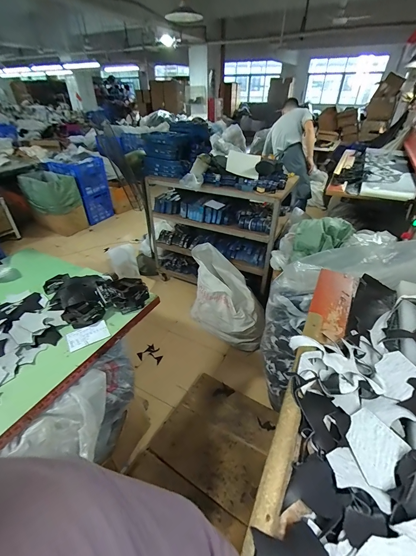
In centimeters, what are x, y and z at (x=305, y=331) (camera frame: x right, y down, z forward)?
(25.7, 14.1, 68.3)

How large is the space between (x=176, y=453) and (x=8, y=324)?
3.111 feet

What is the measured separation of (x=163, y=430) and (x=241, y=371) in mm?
707

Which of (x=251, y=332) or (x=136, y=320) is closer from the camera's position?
(x=136, y=320)

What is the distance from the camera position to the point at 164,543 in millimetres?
192

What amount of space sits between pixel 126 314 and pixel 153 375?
0.786 meters

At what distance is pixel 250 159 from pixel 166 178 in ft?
2.077

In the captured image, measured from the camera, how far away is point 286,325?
1.200 m

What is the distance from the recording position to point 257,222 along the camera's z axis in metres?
1.866

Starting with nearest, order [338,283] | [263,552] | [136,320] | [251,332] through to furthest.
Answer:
[263,552] < [338,283] < [136,320] < [251,332]

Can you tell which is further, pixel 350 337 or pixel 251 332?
pixel 251 332

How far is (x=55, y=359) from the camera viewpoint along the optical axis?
3.156 ft

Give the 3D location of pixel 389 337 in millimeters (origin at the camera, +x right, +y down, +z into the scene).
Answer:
(488, 159, 698)

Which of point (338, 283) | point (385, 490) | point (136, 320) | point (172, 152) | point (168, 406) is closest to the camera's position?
point (385, 490)

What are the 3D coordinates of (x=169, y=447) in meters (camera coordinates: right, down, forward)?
(-0.190, 0.836, 1.286)

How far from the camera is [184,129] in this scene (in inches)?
77.09

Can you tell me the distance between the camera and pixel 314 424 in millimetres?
506

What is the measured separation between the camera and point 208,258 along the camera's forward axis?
2053mm

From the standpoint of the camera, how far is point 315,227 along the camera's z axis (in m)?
1.598

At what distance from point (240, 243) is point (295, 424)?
1.734 metres

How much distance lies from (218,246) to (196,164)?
26.17 inches

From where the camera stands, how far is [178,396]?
5.740ft

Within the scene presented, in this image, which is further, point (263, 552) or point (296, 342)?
point (296, 342)
